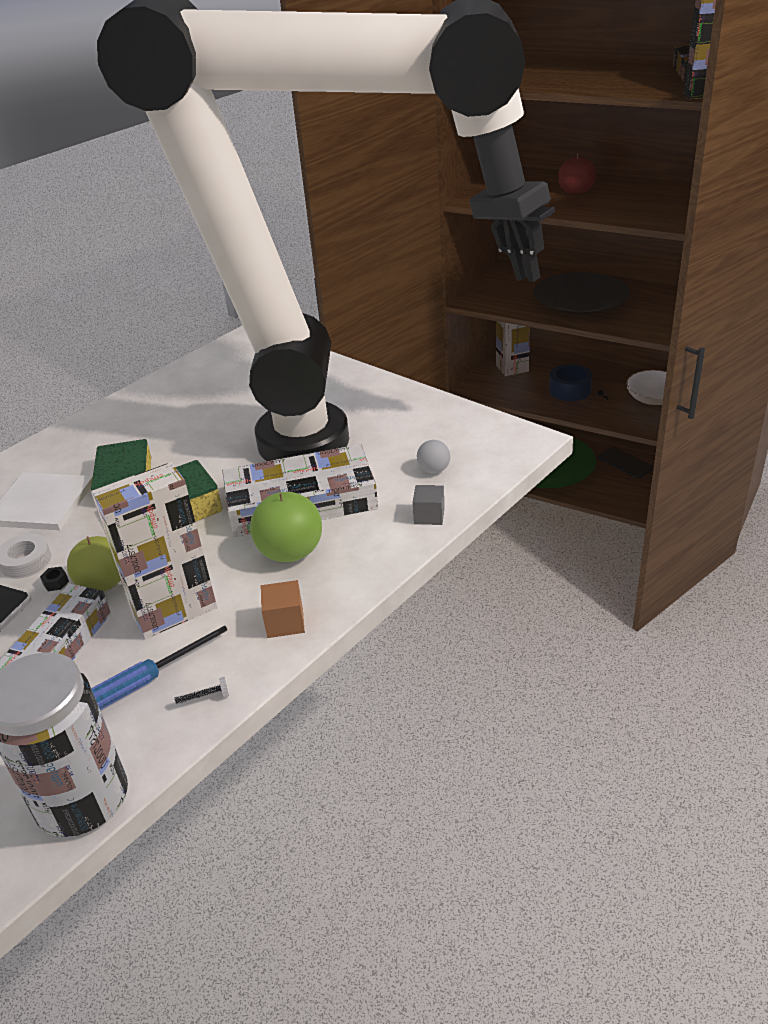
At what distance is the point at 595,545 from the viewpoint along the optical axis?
7.292 feet

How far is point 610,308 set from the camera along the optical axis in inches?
83.11

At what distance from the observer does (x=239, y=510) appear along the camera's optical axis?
3.492ft

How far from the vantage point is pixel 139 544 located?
35.21 inches

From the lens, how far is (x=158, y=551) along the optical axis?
91.1cm

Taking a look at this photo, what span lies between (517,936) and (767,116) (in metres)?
1.370

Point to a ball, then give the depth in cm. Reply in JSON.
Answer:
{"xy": [433, 456], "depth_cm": 113.0}

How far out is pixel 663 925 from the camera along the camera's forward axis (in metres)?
1.472

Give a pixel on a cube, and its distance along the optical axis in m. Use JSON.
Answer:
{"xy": [428, 504], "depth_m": 1.058}

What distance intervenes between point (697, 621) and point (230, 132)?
4537 mm

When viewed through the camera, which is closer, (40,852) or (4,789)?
(40,852)

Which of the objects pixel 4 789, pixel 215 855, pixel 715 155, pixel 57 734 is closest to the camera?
pixel 57 734

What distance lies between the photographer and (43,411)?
294.1cm

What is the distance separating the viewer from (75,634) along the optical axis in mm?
939

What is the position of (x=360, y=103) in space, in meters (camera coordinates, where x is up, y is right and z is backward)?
(0.791, -0.045, -1.756)

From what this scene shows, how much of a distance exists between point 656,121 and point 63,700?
1.842 meters

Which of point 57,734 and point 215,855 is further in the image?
point 215,855

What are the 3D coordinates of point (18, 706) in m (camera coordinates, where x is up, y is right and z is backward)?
(-0.150, -0.282, -0.699)

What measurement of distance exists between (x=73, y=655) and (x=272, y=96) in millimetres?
5893
